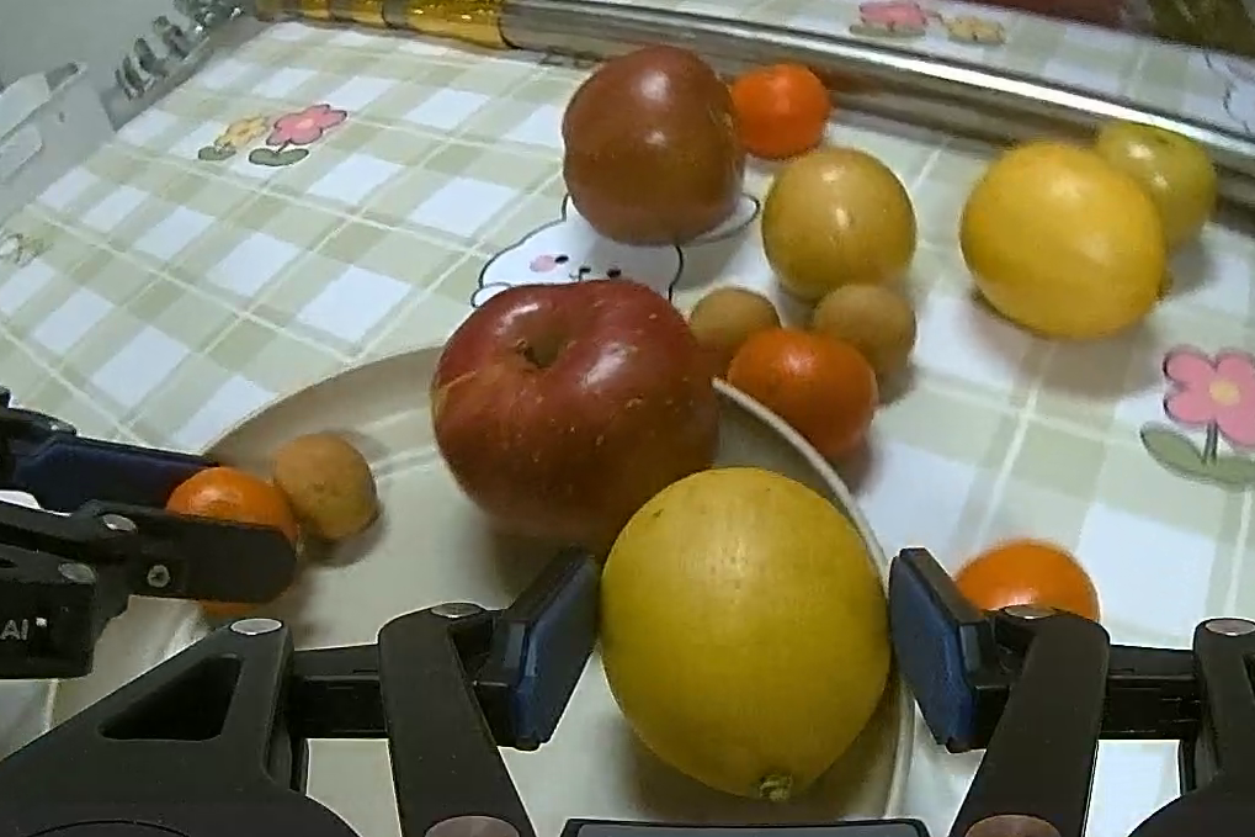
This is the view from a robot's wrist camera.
> To reach the orange at (811, 379), which is stationary, would the large yellow fruit at (742, 597) move closer to the camera or farther from the camera?
Options: farther | closer
farther
> Horizontal position check: is the apple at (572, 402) right or left of the orange at (811, 379) in the image?
Options: left | right
left
> Is a finger opening of 30 mm too small for the large yellow fruit at (742, 597)?
Options: No | Yes
Yes
